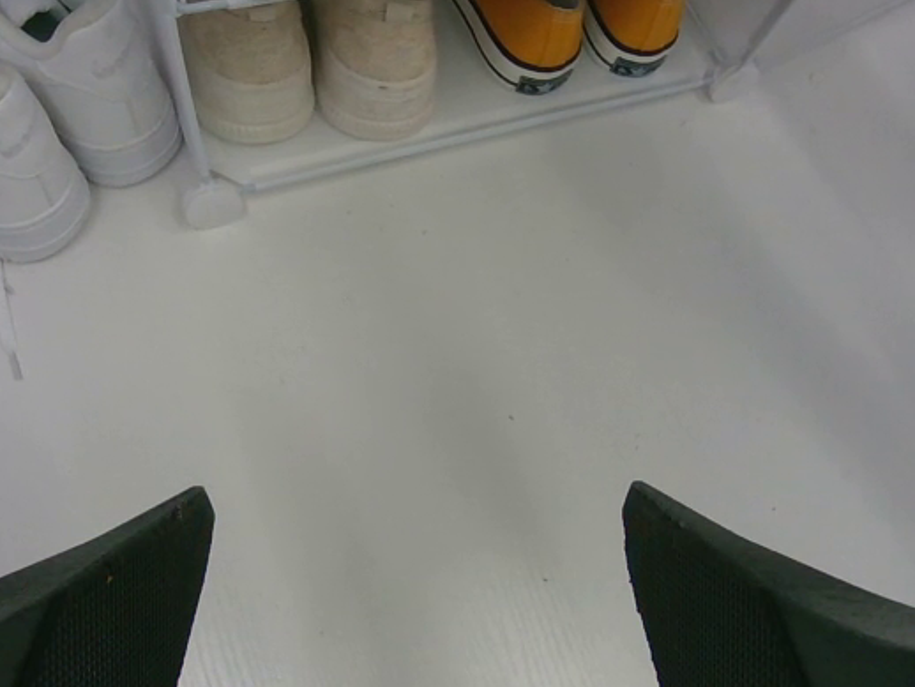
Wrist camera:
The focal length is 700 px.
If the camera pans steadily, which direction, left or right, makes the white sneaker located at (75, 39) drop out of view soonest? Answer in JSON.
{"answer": "right"}

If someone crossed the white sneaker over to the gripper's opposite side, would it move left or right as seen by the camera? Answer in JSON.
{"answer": "right"}

